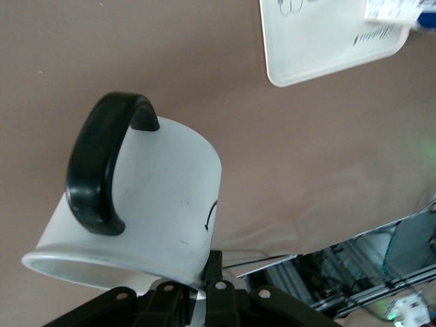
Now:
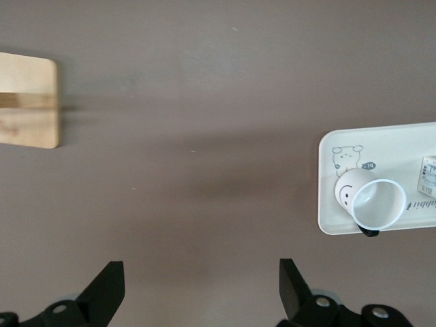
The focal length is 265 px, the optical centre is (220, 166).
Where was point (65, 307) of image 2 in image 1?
on the gripper
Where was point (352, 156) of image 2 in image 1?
out of view
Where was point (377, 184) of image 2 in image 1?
[322, 18]
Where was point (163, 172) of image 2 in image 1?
[74, 45]
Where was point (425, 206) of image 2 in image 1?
[371, 37]
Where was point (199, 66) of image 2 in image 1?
out of view
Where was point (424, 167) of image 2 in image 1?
out of view
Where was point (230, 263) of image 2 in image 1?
hidden
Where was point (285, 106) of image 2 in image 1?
out of view
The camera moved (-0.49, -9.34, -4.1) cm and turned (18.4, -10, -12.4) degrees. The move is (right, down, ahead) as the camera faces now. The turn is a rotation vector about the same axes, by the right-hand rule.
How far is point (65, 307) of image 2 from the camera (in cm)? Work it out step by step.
In image 1: it moves with the camera, so can't triangulate
Depth ~ 10.3 cm
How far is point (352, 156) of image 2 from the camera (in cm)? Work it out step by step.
In image 1: out of view, so can't triangulate
Depth ~ 51.2 cm
